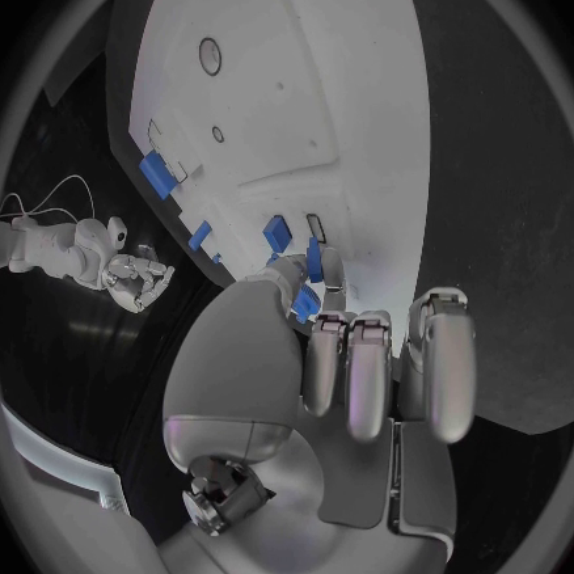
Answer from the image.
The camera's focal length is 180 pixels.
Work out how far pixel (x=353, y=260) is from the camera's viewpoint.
144 millimetres
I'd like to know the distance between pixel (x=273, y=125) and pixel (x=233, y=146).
43 millimetres
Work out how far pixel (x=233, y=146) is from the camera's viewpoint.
115 millimetres
